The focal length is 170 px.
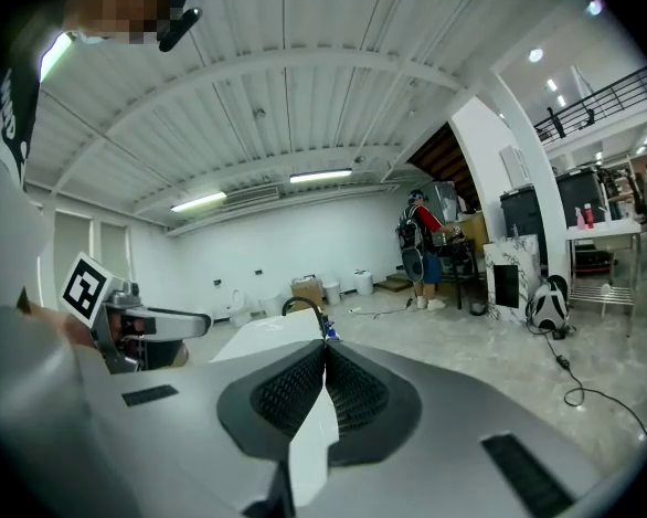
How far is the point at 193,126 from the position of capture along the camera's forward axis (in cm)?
139.7

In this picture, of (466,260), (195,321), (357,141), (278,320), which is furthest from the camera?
(357,141)

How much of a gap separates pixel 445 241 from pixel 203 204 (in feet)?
16.063

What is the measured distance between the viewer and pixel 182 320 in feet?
0.516

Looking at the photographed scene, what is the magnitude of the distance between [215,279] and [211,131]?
322.1 cm

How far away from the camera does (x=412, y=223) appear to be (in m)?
1.921

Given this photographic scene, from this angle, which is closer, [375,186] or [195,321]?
[195,321]

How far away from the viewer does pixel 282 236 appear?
12.906 feet

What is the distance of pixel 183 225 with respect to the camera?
3.596 m

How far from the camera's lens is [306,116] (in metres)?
1.785

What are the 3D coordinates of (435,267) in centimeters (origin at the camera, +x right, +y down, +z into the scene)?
(141.1, 11.9, 186.6)

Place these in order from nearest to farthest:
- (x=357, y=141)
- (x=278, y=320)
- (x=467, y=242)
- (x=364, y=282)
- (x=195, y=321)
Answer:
1. (x=195, y=321)
2. (x=278, y=320)
3. (x=467, y=242)
4. (x=357, y=141)
5. (x=364, y=282)

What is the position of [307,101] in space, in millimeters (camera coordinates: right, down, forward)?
(-204, -1883, 1535)

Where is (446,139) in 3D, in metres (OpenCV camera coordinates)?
(2.307, -2.237, 2.276)

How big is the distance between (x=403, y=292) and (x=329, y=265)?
1.808 meters

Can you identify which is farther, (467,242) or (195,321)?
(467,242)

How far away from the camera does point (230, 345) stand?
1048 mm

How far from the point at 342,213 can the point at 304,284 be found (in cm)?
205.1

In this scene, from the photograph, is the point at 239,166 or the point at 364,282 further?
the point at 364,282

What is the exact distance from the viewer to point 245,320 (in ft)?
11.566

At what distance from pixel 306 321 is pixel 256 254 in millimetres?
3003

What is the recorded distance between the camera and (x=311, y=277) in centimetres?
374.7

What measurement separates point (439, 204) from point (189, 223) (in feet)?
18.442
